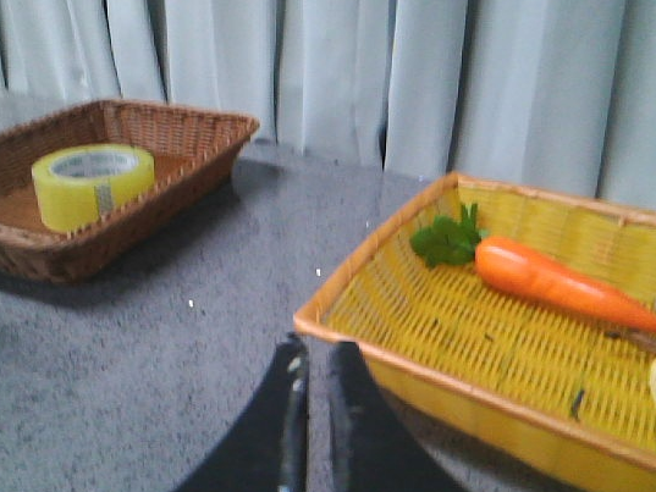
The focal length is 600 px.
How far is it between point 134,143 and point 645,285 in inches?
23.01

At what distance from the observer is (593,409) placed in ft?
1.259

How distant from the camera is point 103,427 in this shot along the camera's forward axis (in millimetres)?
368

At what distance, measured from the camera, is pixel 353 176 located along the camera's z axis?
0.722 meters

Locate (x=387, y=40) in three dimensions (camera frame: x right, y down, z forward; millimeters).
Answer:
(67, -231, 668)

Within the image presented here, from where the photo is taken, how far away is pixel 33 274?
1.596 ft

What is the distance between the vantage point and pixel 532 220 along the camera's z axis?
1.747ft

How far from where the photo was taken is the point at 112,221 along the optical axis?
0.463 metres

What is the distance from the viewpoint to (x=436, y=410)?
35.0 cm

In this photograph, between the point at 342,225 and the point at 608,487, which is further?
the point at 342,225

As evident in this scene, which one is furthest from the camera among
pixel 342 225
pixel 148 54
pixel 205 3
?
pixel 148 54

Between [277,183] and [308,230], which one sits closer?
[308,230]

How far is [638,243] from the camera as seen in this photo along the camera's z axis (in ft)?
1.618

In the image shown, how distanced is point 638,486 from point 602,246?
258 mm

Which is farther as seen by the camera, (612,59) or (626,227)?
(612,59)

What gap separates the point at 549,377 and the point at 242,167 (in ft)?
1.480

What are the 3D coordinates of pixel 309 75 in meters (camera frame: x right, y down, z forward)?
(-0.022, -0.208, 0.718)

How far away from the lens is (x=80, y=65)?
901 mm

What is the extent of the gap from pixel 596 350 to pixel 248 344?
0.248 m

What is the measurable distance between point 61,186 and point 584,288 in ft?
1.423

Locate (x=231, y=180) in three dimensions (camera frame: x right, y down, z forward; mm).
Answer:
(-114, -78, 698)

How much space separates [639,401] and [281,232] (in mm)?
335

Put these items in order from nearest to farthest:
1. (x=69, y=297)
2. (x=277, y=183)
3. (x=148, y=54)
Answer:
1. (x=69, y=297)
2. (x=277, y=183)
3. (x=148, y=54)
